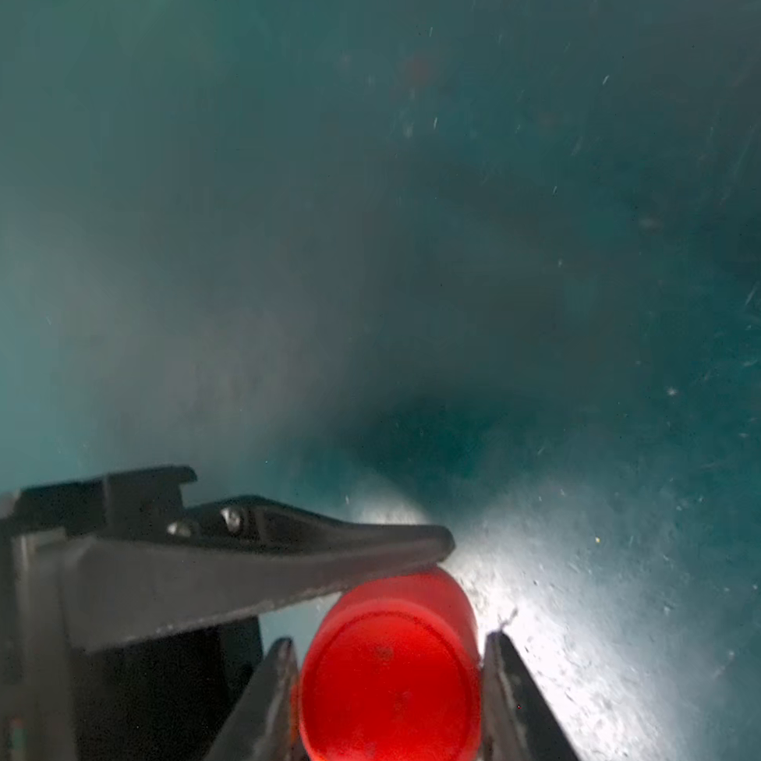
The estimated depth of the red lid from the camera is 9 centimetres.
